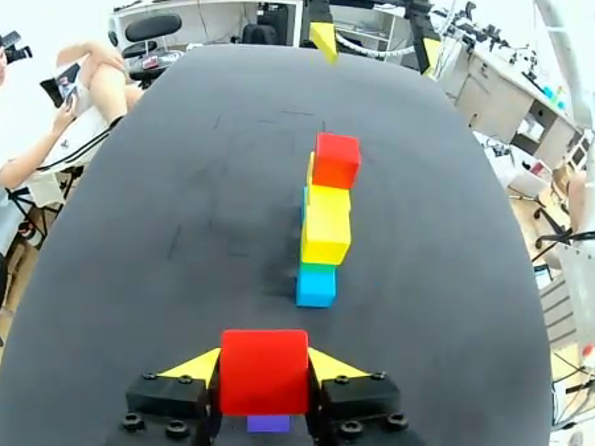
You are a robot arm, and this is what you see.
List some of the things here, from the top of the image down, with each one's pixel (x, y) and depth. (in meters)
- black office chair: [148, 60]; 1.144 m
- yellow cube: [331, 197]; 0.199 m
- yellow cube: [325, 232]; 0.183 m
- blue cube: [316, 283]; 0.227 m
- purple cube: [255, 424]; 0.170 m

